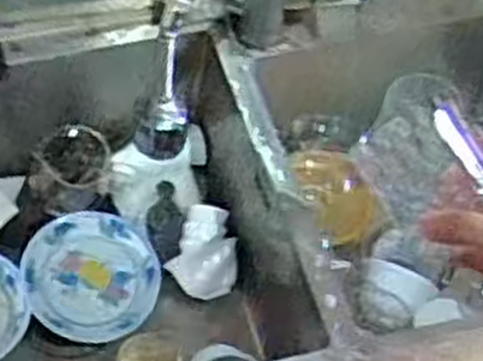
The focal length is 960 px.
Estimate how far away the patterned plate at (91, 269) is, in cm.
102.8
